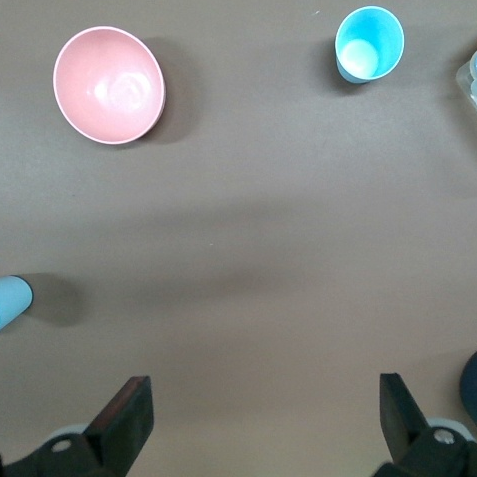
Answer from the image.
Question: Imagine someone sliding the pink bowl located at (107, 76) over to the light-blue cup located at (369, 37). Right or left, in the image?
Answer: right

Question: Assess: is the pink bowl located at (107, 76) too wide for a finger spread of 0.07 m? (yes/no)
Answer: yes

